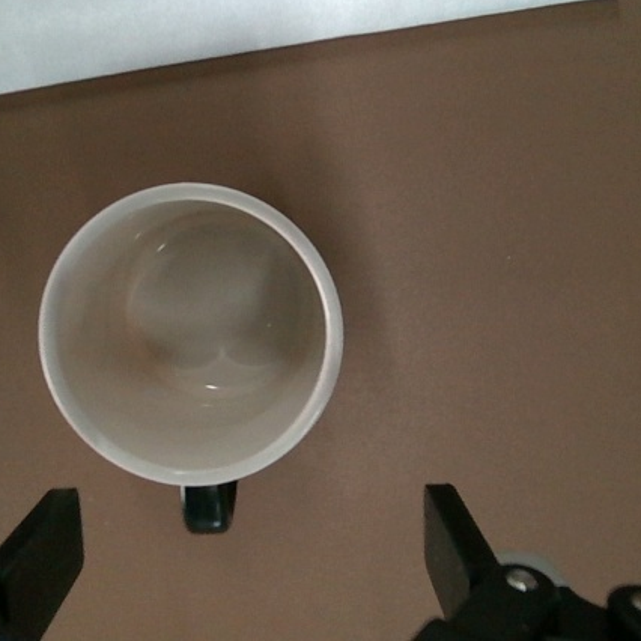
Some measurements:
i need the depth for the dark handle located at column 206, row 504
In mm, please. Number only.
209

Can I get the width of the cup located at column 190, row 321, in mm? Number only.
97

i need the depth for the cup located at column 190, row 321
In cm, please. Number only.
26.7

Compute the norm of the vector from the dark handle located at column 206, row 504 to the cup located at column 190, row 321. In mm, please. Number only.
86

